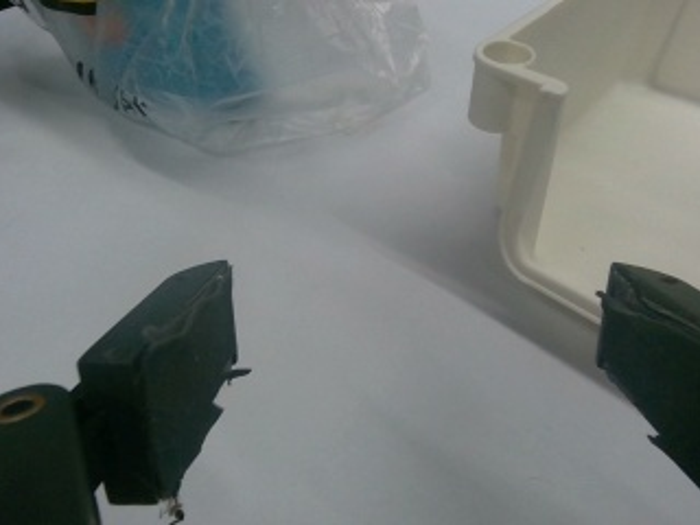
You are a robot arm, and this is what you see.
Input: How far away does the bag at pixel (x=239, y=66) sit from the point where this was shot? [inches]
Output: Its depth is about 10 in.
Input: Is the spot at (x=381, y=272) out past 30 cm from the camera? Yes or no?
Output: No
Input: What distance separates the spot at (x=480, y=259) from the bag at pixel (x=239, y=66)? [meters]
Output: About 0.15 m apart.
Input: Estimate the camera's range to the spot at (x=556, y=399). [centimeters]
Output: Maybe 16 cm.
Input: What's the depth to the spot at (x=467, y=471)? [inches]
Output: Close to 6 in.
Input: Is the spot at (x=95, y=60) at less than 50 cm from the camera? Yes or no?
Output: Yes
